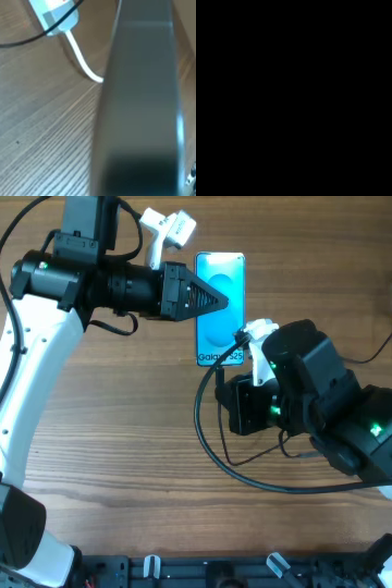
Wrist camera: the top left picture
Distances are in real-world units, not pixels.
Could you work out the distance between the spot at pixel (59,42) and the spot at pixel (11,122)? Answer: About 144 mm.
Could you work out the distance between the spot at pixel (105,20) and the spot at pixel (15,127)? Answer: About 266 mm.
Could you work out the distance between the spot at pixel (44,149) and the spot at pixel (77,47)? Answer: About 152 mm.
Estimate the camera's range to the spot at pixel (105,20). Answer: Looks like 653 mm.
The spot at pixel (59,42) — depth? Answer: I'd say 556 mm.
